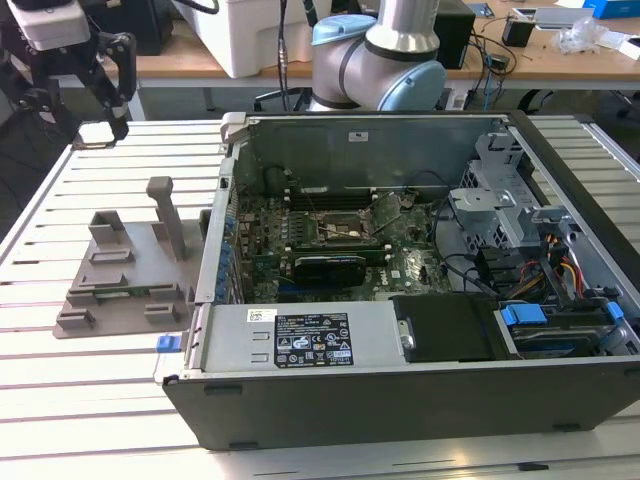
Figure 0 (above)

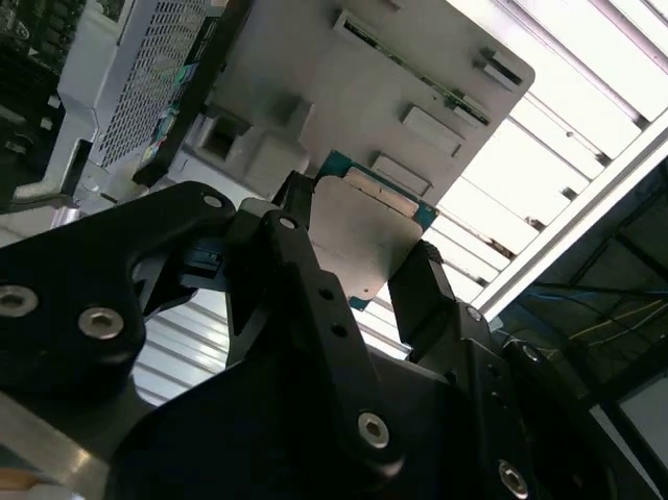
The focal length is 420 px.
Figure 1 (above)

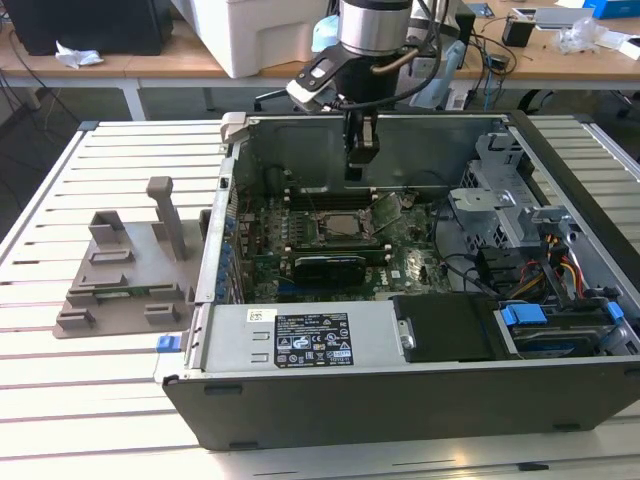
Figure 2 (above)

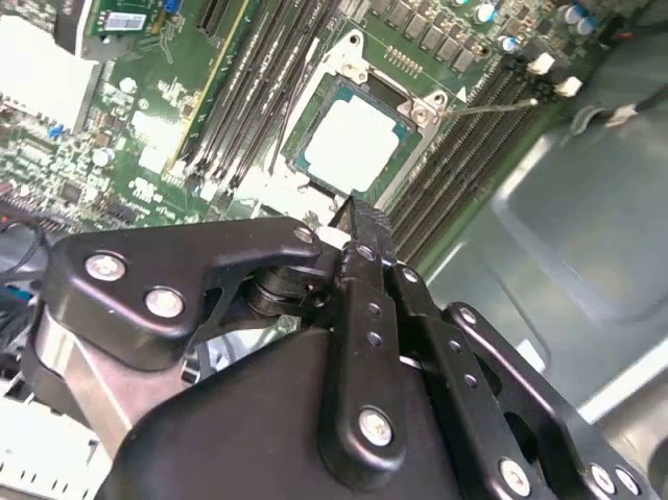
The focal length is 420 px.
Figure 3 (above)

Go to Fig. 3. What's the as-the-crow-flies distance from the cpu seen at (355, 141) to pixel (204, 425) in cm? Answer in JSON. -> {"answer_cm": 19.6}
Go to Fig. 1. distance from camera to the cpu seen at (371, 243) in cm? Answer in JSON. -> {"answer_cm": 15.2}
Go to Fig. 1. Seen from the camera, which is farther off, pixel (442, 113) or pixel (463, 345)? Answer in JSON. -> {"answer": "pixel (442, 113)"}
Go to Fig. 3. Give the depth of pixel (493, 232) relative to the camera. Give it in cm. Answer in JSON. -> {"answer_cm": 24.2}
